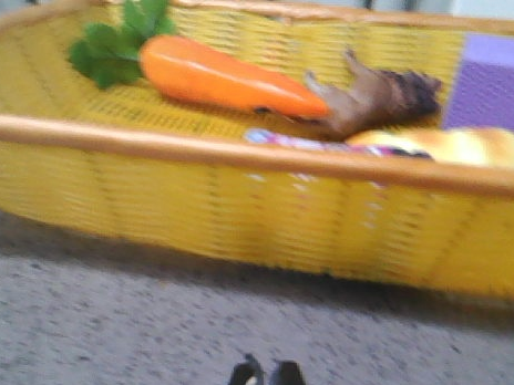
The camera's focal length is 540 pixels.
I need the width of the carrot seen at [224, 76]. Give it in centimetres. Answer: 3.2 cm
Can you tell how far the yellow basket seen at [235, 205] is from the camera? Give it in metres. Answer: 0.198 m
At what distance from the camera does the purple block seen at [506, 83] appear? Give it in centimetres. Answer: 32.3 cm
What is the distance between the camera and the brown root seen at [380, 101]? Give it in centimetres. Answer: 36.8 cm
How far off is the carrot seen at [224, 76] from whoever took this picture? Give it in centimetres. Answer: 35.9 cm
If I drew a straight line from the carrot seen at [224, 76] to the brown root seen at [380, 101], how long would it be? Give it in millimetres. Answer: 106 mm
